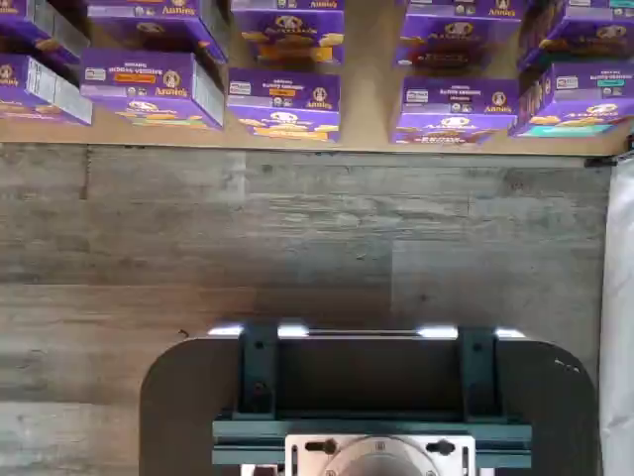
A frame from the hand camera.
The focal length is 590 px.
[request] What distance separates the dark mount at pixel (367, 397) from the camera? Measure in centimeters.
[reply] 66.3 centimeters from the camera.
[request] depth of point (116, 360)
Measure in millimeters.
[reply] 1013 millimeters from the camera.
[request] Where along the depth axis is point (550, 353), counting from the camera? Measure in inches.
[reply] I'd estimate 26.0 inches.
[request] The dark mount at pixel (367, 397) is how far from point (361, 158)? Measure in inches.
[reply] About 18.0 inches.
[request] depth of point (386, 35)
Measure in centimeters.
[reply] I'd estimate 91.8 centimeters.
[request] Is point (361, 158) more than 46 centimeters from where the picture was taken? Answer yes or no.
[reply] Yes
